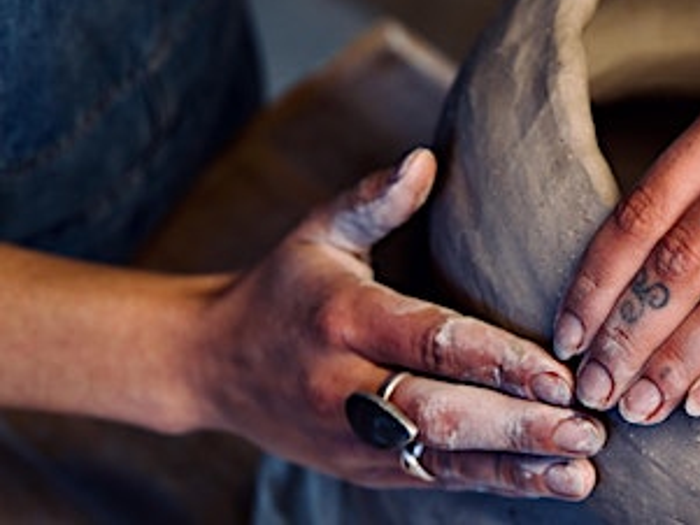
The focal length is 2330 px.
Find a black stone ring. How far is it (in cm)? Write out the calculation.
Pixel: (380, 416)
Edge pixels: (361, 393), (403, 447)
Apparent size = √((403 - 361)² + (447 - 393)²) = 68 px
Real size ≈ 2.1 cm
Distance from the camera = focal length · real size / apparent size = 2330 · 2.1 / 68 = 72.0 cm
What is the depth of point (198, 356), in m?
0.81
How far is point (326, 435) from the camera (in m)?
0.77
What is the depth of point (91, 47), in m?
0.89
